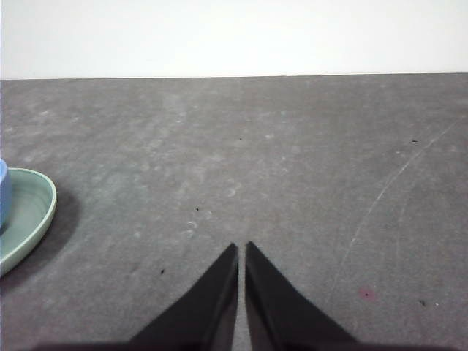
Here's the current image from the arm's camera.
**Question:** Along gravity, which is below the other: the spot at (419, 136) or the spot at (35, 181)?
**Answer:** The spot at (419, 136) is lower.

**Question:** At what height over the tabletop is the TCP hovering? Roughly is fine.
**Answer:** I'd estimate 119 mm.

